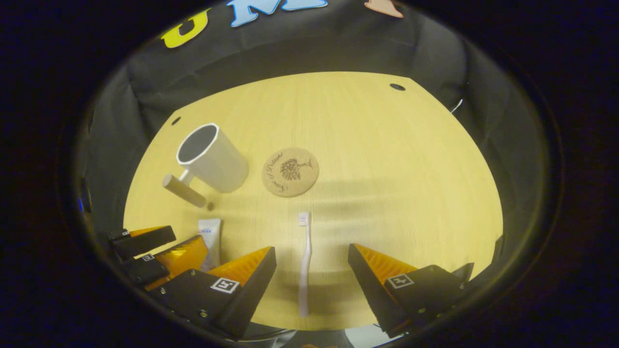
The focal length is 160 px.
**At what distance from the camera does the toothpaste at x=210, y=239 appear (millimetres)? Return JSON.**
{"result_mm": 206}

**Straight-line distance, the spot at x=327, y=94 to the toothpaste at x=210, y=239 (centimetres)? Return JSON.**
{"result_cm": 47.1}

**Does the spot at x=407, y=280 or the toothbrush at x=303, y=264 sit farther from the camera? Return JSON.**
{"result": "toothbrush at x=303, y=264"}

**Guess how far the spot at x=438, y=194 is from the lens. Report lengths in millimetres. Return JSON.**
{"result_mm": 190}

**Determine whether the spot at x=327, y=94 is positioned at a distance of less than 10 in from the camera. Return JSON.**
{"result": false}

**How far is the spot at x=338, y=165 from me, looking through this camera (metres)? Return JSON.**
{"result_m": 0.246}

